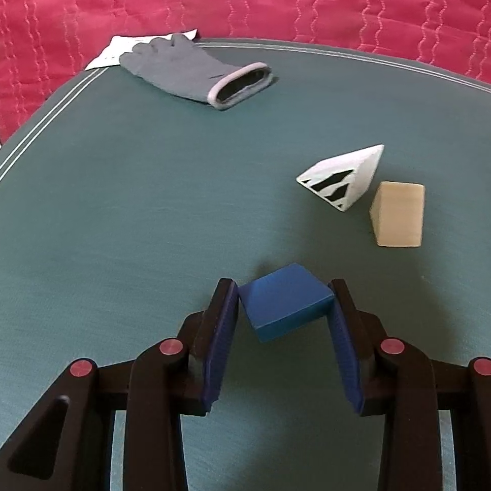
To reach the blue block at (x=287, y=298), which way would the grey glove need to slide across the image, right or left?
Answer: Right.
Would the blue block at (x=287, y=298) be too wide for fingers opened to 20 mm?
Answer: Yes.
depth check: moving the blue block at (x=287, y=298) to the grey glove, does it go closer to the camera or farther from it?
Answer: Farther.
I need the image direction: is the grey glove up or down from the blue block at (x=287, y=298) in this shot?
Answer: Up.
